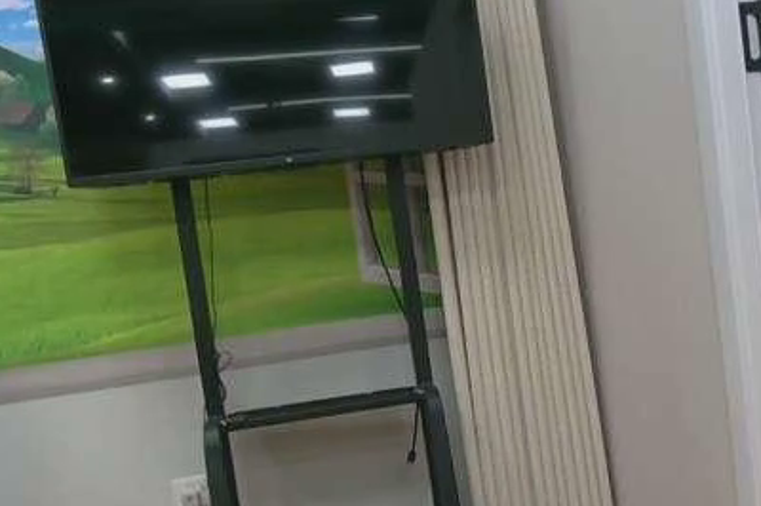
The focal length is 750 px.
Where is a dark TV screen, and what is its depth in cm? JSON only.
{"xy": [259, 37], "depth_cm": 165.7}
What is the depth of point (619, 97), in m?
1.66
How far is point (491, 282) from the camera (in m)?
1.91
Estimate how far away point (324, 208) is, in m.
1.96
